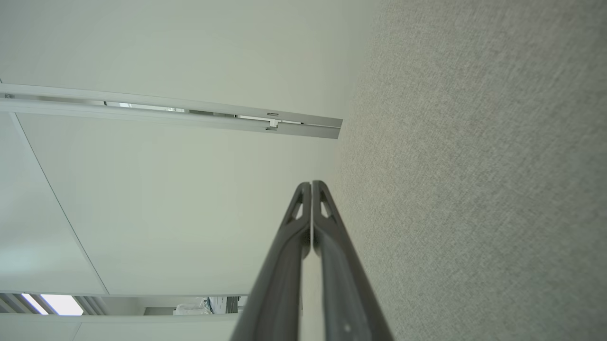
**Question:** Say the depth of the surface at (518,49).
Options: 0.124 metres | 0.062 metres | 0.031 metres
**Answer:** 0.124 metres

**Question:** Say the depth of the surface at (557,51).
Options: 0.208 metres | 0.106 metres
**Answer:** 0.106 metres

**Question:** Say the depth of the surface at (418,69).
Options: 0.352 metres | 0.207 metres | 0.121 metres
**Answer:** 0.207 metres

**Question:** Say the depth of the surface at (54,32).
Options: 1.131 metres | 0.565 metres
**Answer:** 0.565 metres

